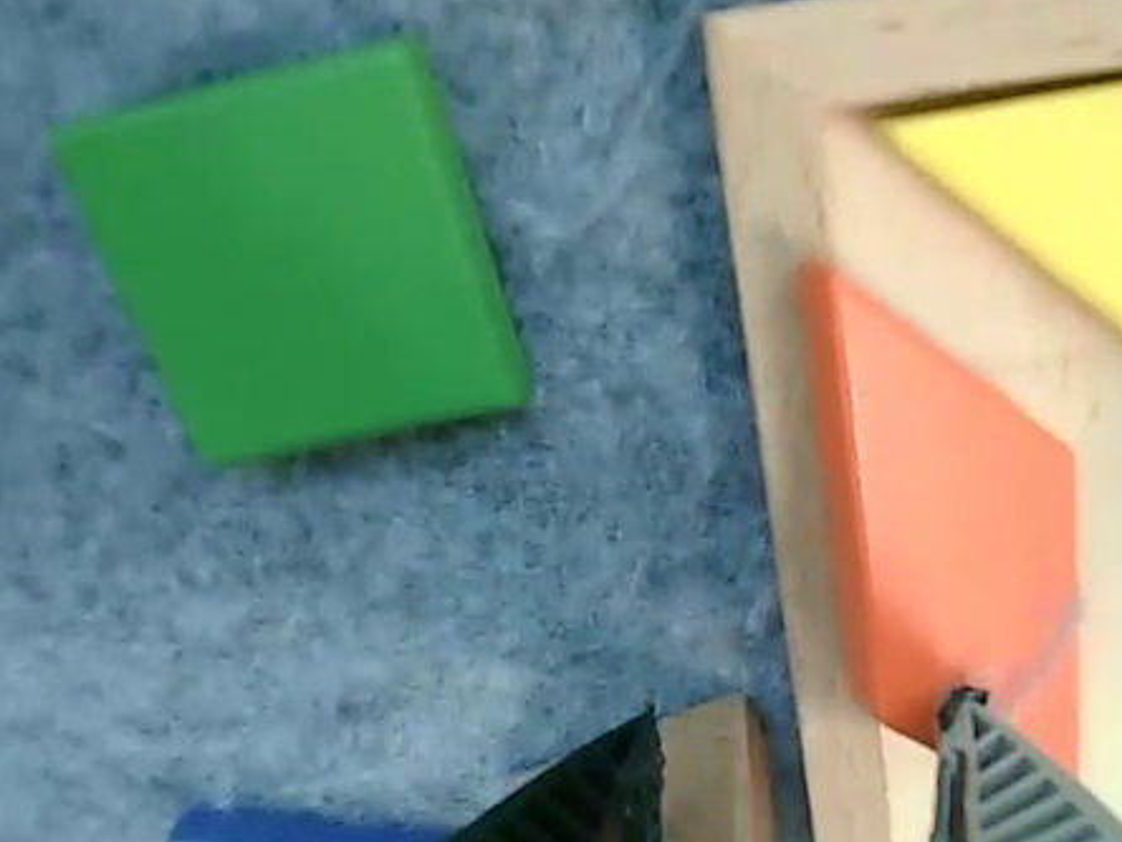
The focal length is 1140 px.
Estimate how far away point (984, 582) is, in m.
0.124
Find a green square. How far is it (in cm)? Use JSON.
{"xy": [286, 228], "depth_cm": 10.8}
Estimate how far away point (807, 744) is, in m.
0.136
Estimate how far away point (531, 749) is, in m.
0.147
